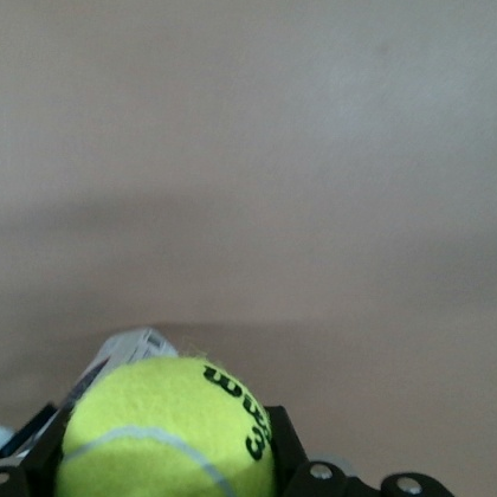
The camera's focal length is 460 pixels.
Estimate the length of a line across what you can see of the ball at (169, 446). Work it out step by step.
Real span ≈ 6.0 cm
Opposite edges: (62, 446), (271, 446)
Span in the image = 271 − 62 = 209 px
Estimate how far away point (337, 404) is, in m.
0.424
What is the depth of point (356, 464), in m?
0.437
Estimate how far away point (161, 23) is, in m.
0.363
